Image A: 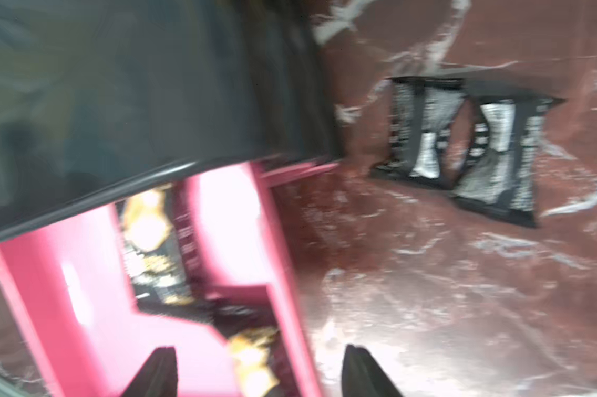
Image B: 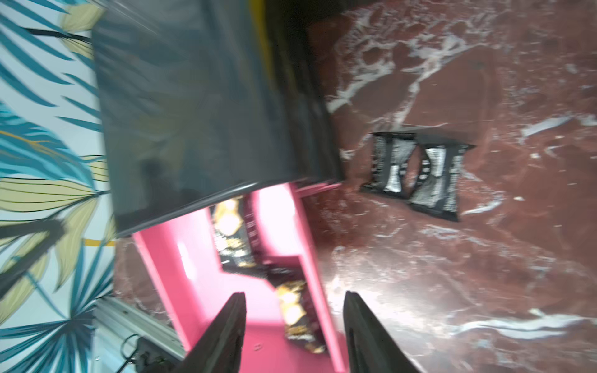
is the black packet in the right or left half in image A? right
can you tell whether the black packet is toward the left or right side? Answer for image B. right
